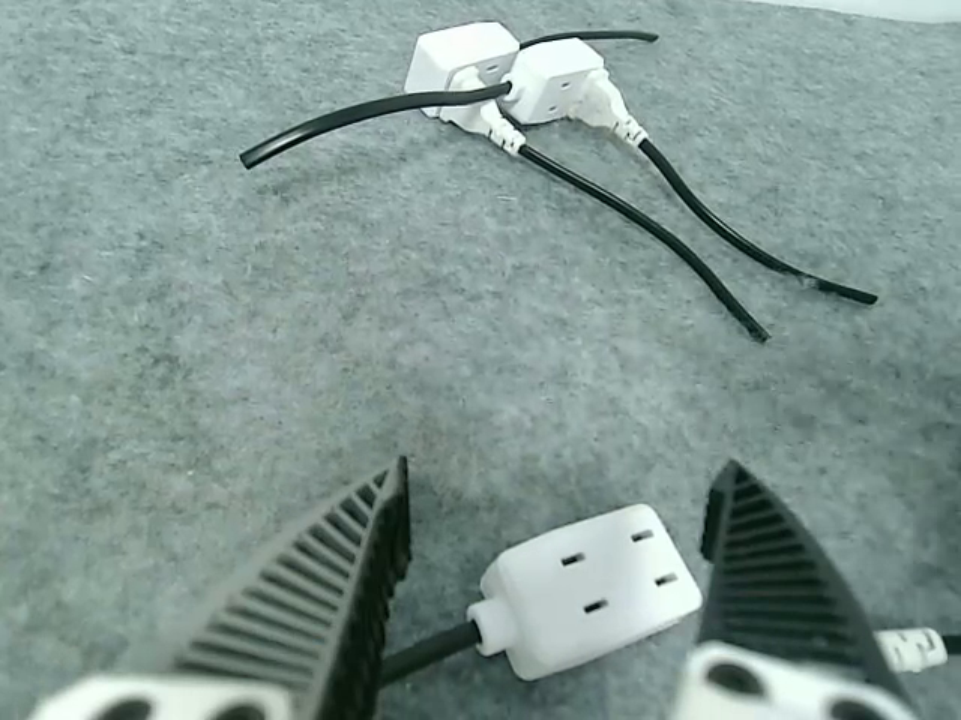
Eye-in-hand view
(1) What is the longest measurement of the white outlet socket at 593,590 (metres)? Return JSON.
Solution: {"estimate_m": 0.056}
